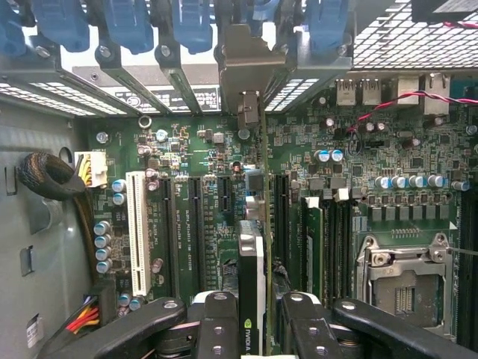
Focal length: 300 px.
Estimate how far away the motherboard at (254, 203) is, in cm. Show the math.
Physical span ≈ 27.4 cm
Edges: (94, 192), (459, 219)
Span in pixels = √((459 − 94)² + (219 − 192)²) = 366 px
Depth = focal length × physical span ÷ span in pixels = 300 × 27.4 ÷ 366 = 22.5 cm
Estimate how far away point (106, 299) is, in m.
0.199
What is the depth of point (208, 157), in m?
0.212
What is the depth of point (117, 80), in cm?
11.4
